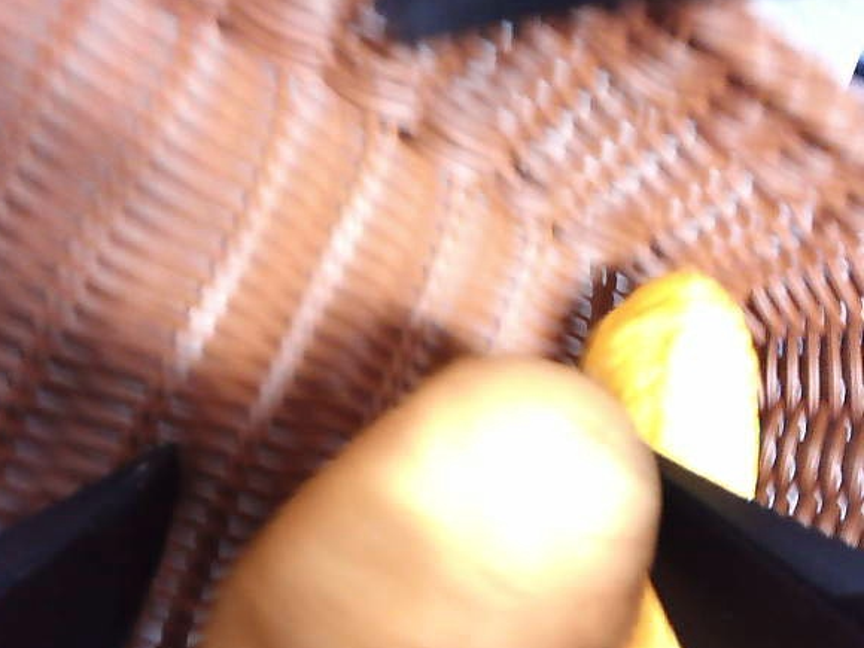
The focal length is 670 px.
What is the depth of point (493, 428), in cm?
9.2
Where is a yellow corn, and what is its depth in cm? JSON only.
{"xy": [685, 371], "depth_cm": 13.8}
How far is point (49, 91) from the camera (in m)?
0.125
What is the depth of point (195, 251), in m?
0.136
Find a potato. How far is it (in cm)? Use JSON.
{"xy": [477, 563], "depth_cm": 8.6}
